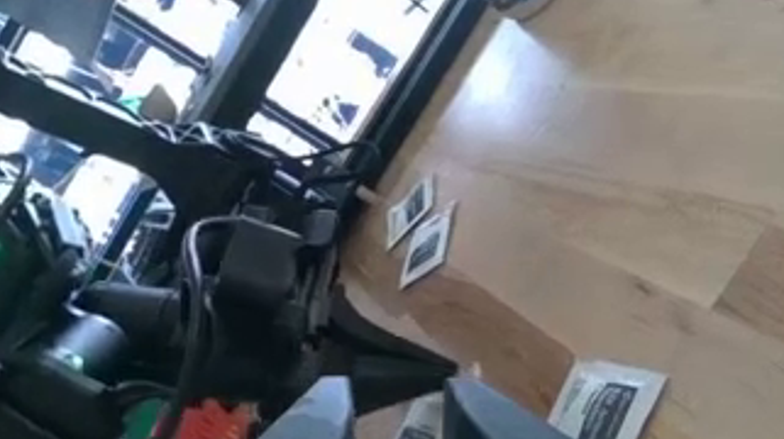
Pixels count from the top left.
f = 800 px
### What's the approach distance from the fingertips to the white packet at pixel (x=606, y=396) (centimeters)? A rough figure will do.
19 cm along the approach axis.

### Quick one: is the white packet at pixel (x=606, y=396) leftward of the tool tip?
No.

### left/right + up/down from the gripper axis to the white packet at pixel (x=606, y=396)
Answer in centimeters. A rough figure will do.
Shift 10 cm right and 10 cm down.

